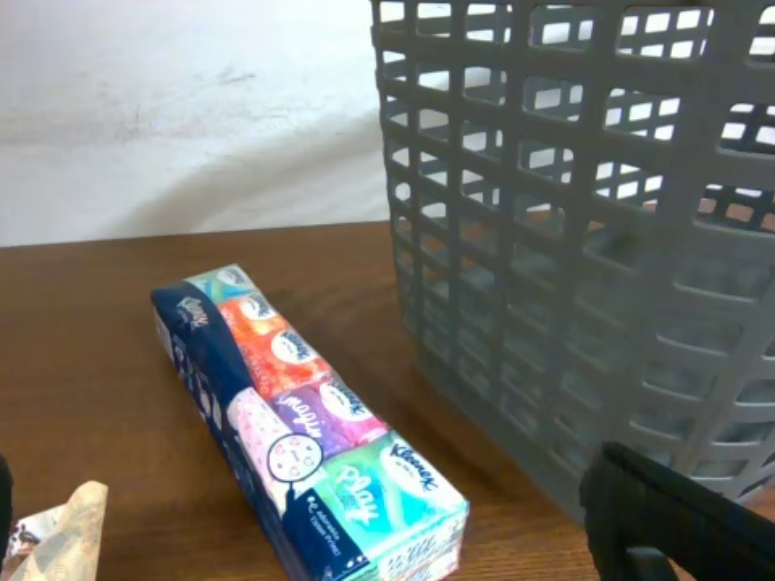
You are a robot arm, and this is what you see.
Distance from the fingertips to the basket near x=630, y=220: 143 mm.
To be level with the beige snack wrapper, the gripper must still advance 64 mm.
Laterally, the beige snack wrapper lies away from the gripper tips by 95 mm to the left.
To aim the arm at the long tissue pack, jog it 17 mm to the right and 107 mm down.
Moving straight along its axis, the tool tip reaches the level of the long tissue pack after 86 mm.
